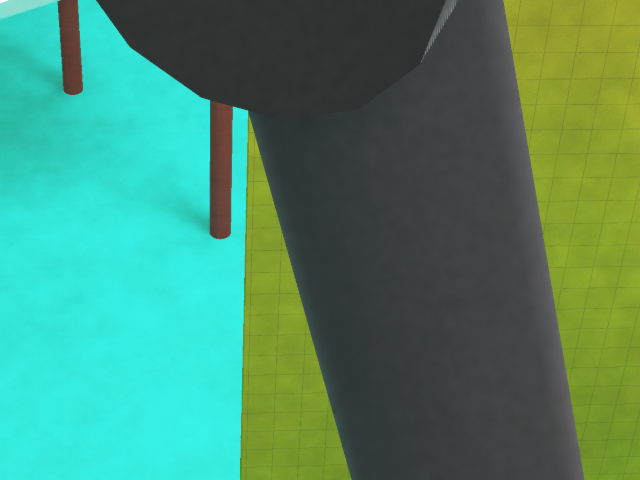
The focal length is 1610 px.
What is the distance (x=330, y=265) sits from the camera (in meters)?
0.474

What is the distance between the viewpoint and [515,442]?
20.01 inches

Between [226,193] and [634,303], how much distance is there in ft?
3.034

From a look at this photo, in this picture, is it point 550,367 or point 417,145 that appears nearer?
point 417,145

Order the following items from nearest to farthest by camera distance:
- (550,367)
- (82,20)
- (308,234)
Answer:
(308,234) < (550,367) < (82,20)

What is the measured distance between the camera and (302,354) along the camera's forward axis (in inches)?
46.82

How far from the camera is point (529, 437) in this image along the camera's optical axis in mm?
512

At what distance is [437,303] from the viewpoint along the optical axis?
47.2cm

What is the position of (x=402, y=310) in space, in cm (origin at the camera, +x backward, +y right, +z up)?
(-47.4, 2.4, -2.1)

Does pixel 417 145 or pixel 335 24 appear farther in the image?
pixel 417 145

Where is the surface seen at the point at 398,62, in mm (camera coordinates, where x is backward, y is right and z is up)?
(-398, 19, 44)

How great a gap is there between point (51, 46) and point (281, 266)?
53.25 inches

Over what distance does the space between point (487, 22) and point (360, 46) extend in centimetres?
5.6

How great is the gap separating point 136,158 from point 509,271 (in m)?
1.751

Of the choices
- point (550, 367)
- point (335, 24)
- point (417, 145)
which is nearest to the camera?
point (335, 24)

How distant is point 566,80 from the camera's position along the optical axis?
1.046m

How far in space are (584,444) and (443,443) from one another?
0.802m

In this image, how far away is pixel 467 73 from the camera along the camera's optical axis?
0.439m

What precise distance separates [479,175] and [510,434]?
0.094 meters

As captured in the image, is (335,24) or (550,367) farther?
(550,367)

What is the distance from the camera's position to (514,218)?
18.57 inches

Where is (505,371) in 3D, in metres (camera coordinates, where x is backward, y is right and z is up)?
(-0.493, 0.057, -0.040)

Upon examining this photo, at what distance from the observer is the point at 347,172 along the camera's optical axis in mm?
448
